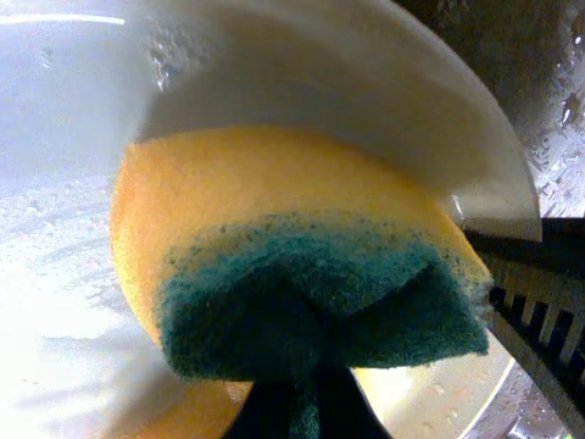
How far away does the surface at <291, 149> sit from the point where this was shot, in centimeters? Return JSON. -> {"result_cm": 7.7}
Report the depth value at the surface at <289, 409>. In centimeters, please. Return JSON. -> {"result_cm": 6.6}
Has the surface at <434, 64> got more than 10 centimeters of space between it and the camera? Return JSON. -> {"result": false}
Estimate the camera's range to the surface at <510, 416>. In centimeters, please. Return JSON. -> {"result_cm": 17.6}
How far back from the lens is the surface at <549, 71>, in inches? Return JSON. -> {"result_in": 3.6}
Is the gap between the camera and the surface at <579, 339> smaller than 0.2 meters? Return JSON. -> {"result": true}
